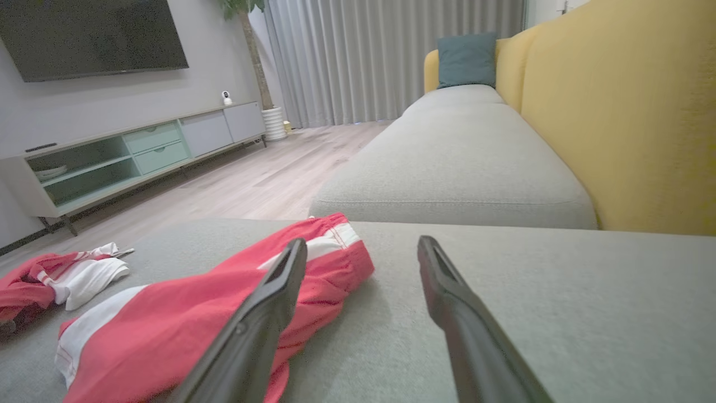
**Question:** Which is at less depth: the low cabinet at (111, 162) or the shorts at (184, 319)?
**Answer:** The shorts.

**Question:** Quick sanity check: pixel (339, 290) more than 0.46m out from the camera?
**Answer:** No.

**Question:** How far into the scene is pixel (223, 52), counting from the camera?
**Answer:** 2.83m.

